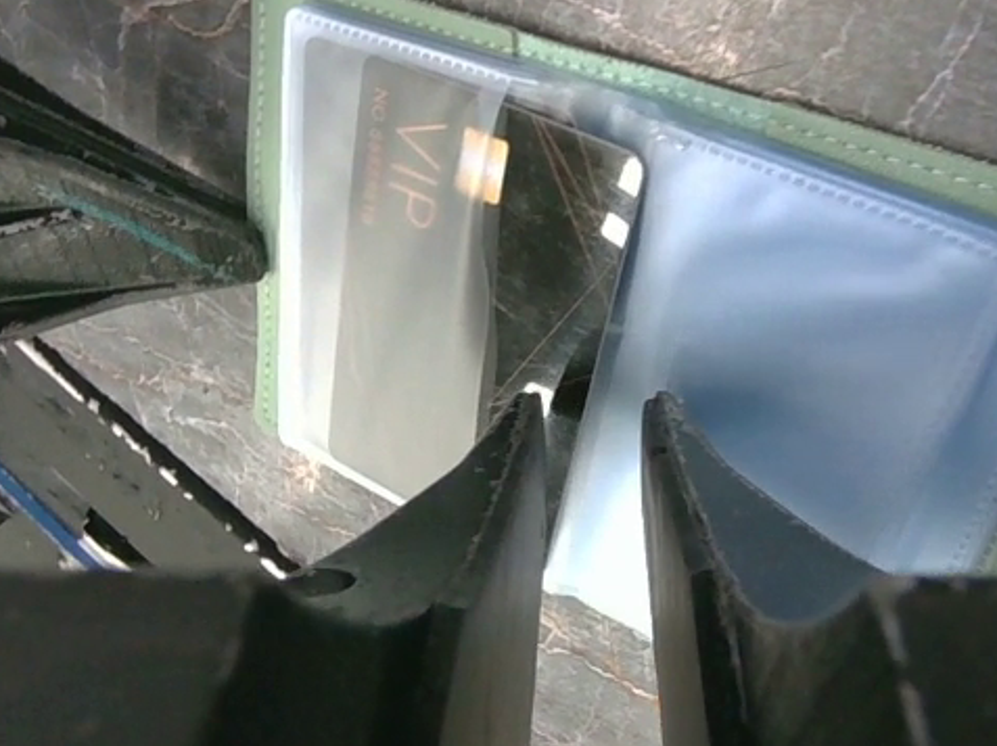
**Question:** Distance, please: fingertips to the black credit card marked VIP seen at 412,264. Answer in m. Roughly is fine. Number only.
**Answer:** 0.04

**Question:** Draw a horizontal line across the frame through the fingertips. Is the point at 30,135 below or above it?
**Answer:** above

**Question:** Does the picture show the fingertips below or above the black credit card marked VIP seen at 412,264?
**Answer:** below

